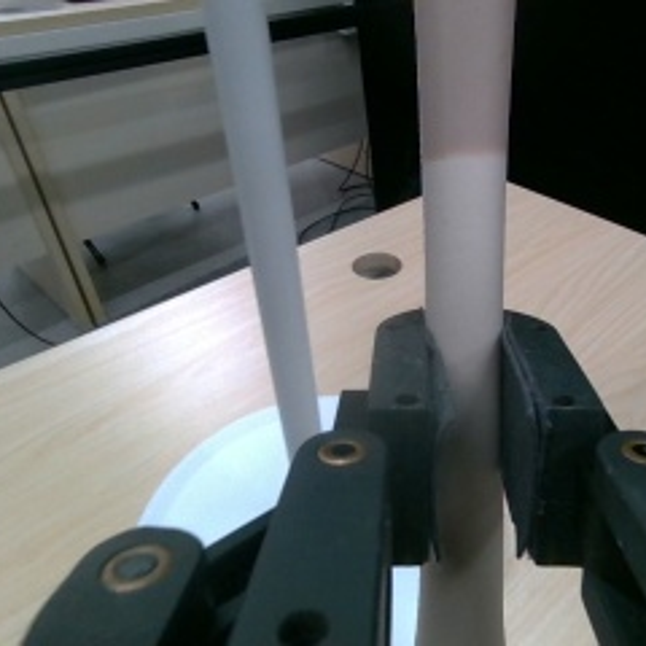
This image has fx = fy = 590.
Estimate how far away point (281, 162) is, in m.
0.20
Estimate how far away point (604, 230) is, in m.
0.64
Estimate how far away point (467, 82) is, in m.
0.08
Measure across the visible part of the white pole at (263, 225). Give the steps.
True size ≈ 1.7 cm
Endpoints: (244, 229), (291, 220)
Size in the image = √((291 - 244)² + (229 - 220)²) = 48 px
